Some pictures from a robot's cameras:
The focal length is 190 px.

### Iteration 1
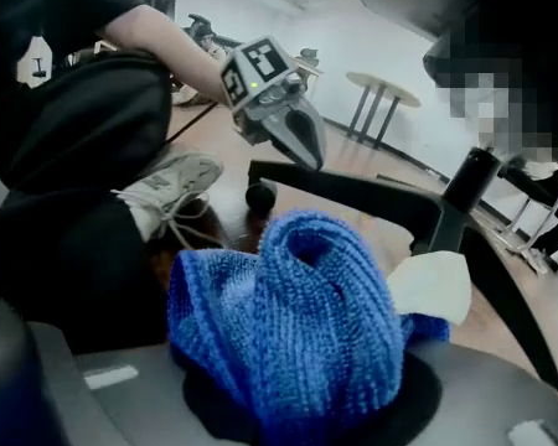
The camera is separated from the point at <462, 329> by 0.7 feet.
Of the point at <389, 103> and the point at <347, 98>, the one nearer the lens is the point at <389, 103>.

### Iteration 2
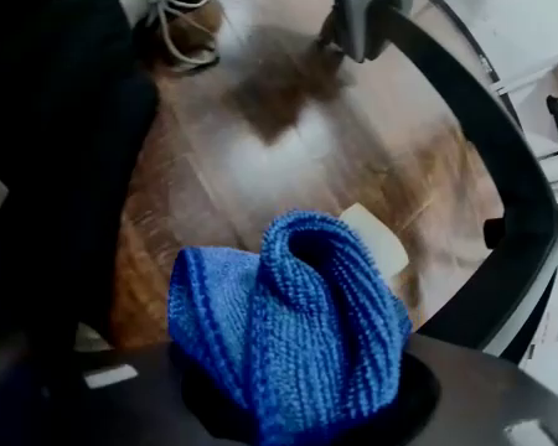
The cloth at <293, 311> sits 0.2 feet from the camera.
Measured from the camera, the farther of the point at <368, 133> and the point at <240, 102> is the point at <368, 133>.
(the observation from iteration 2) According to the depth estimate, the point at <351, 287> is 0.2 feet from the camera.
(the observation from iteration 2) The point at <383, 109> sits 0.7 feet from the camera.
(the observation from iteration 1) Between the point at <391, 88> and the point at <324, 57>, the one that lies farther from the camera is the point at <324, 57>.
